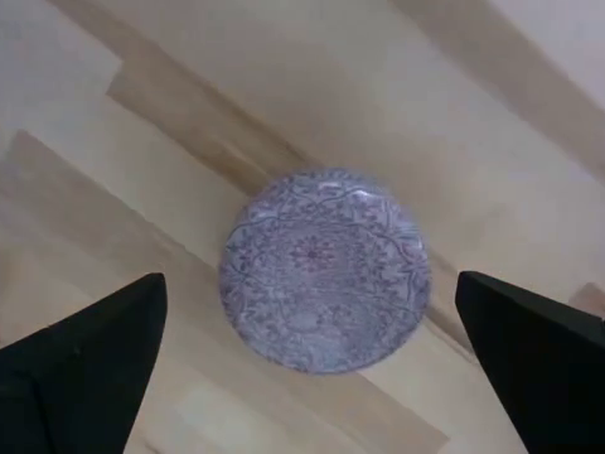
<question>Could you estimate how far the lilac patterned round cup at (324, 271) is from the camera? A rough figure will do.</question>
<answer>11 centimeters</answer>
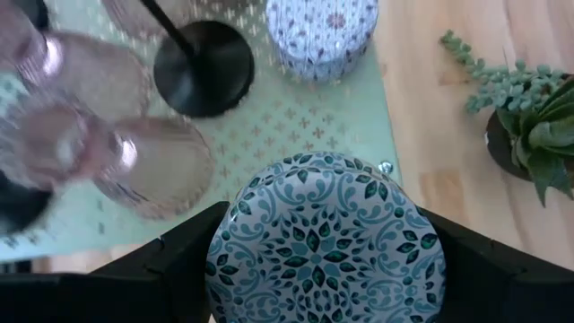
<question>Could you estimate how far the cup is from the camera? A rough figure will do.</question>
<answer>7 centimeters</answer>
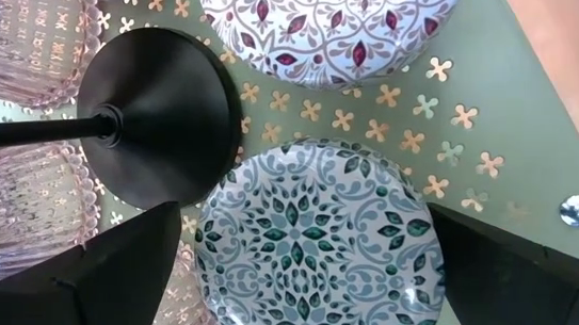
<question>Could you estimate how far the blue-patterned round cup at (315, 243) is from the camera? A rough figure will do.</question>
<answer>8 centimeters</answer>
